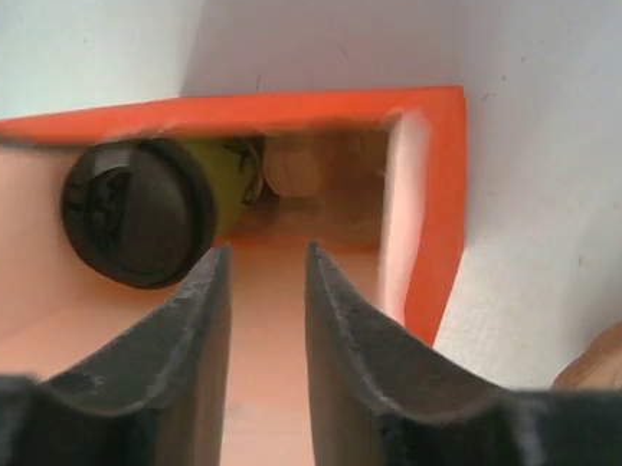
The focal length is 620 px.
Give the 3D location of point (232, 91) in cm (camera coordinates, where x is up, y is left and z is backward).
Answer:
(10.4, 5.8, -44.8)

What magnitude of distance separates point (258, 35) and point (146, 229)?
0.584ft

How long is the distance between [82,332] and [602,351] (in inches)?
11.04

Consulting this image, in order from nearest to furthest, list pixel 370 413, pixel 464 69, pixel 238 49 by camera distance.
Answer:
pixel 370 413 < pixel 464 69 < pixel 238 49

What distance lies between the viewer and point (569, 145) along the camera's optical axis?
1.277 ft

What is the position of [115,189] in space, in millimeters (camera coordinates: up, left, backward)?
(24, 106, -329)

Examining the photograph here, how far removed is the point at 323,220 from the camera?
438 millimetres

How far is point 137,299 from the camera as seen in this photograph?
353 millimetres

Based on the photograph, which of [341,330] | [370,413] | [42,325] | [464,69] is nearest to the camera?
[370,413]

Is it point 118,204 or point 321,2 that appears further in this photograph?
point 321,2

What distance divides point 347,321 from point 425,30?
338mm

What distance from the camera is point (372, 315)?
103 mm

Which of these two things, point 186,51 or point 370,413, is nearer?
point 370,413

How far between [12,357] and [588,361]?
12.01 inches

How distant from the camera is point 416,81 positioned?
16.02 inches

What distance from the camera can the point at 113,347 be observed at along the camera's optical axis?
0.292 feet

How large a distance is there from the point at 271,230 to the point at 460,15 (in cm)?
19.1

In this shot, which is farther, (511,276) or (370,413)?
(511,276)

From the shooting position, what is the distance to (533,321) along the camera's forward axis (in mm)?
426

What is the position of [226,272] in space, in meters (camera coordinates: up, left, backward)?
(-0.008, 0.018, -0.131)

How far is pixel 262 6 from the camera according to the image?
42.4cm

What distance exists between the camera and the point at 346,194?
425mm

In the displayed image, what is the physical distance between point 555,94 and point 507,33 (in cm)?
4.7
